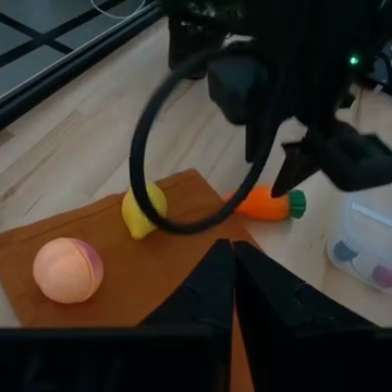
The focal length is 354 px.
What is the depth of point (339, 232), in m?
0.417
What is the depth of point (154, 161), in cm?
41.9
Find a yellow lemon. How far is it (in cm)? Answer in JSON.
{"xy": [133, 215], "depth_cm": 32.8}
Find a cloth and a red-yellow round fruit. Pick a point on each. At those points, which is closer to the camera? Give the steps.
Cloth: at (168, 245), depth ≈ 34.8 cm
Red-yellow round fruit: at (66, 270), depth ≈ 26.8 cm
Comparison: 26.8 < 34.8
Closer: red-yellow round fruit
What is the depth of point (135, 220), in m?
0.326
